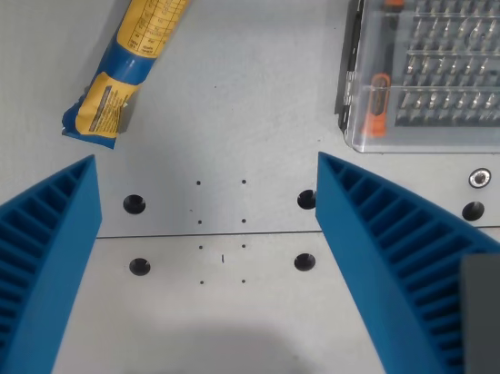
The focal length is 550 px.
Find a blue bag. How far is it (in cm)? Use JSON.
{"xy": [141, 42], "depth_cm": 35.4}
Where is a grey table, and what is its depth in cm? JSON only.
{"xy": [264, 93], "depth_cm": 40.8}
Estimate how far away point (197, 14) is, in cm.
38.1
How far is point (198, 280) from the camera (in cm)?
48.3
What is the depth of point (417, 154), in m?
0.434
